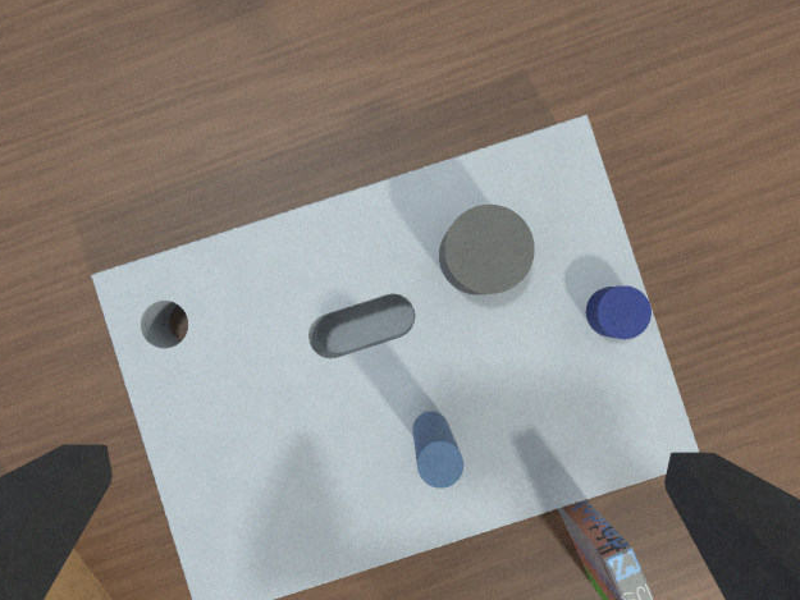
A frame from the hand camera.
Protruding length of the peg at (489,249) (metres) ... 0.026
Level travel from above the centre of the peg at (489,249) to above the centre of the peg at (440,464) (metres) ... 0.066
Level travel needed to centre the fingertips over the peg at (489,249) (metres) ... 0.055
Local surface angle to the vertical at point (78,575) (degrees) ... 0
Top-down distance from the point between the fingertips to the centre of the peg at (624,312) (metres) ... 0.084
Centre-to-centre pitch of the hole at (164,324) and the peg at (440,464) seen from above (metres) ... 0.106
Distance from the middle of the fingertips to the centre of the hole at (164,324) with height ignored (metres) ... 0.087
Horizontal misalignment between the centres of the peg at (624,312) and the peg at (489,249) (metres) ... 0.053
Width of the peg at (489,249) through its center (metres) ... 0.029
